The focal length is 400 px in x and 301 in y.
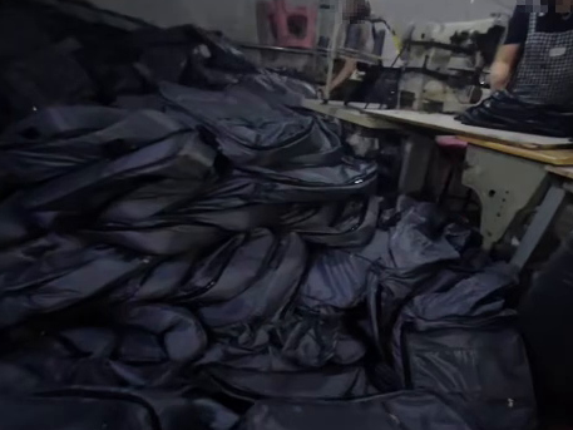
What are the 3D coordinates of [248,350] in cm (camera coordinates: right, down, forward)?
(-10.5, 44.2, 96.4)

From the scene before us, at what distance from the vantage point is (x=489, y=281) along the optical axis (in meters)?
1.008

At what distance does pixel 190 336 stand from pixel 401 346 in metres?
0.534

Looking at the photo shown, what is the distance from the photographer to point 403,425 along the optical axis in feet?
2.125

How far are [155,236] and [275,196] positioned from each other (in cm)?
33.5

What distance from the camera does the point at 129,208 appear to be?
1149 millimetres

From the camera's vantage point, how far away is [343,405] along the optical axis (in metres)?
0.662

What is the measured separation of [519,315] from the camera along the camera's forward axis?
36.32 inches

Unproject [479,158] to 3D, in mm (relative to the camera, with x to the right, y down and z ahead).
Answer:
(596, -240, 1239)

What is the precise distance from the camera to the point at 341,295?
107.7 cm

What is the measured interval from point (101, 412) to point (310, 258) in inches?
27.48

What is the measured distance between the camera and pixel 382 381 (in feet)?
3.156

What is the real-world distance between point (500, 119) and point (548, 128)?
0.158 metres

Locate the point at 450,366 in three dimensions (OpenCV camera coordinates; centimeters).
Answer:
(40.7, 49.4, 86.9)

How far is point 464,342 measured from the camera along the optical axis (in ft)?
2.974

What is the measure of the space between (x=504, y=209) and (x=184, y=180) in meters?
0.908

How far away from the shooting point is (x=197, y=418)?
0.734 m

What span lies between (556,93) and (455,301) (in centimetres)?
121.8
